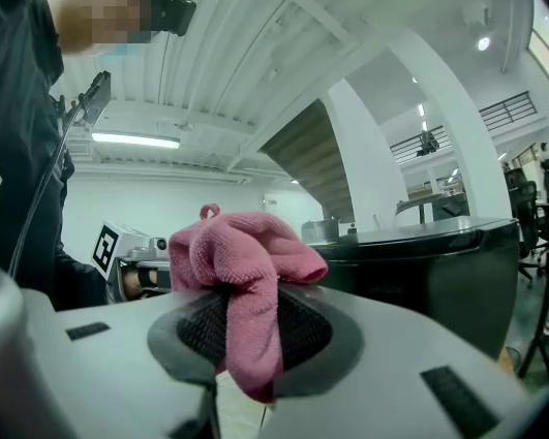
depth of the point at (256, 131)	2.04 m
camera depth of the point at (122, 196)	2.11 m
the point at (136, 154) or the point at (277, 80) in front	the point at (277, 80)
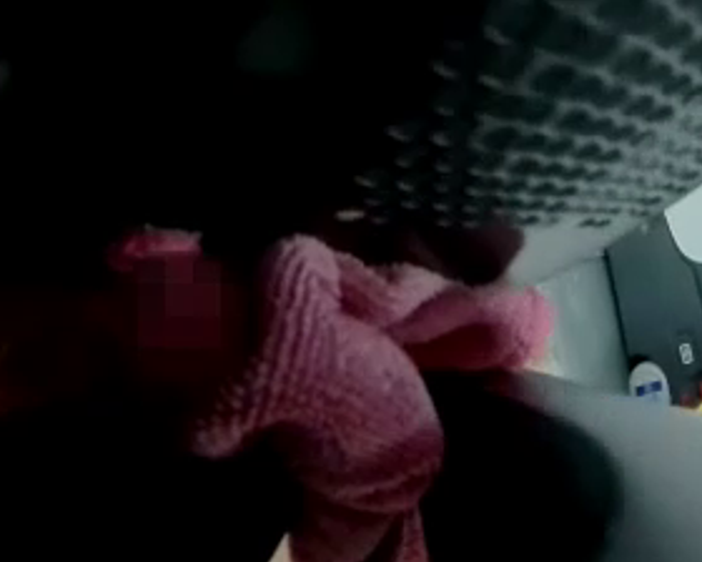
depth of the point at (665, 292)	0.81 m
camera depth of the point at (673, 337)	0.78 m
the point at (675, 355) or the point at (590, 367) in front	the point at (675, 355)
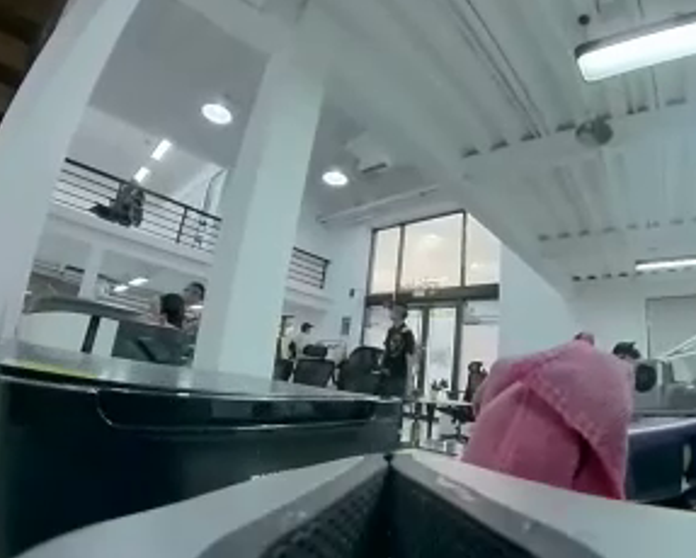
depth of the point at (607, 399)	0.11 m
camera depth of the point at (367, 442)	0.41 m
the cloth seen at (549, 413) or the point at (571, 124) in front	the cloth seen at (549, 413)
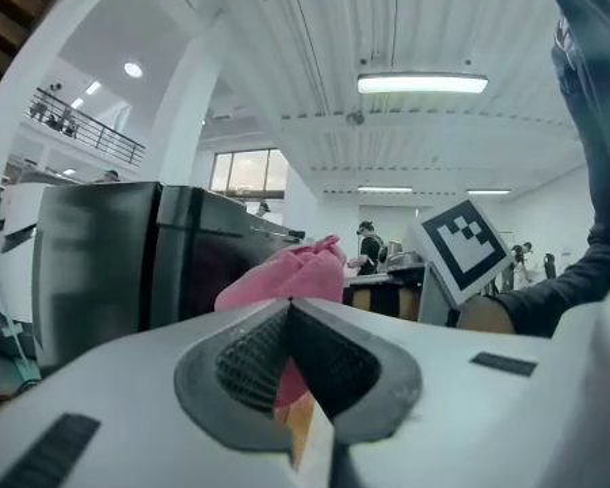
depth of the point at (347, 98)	2.00 m
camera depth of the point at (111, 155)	4.13 m
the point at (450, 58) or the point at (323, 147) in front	the point at (450, 58)
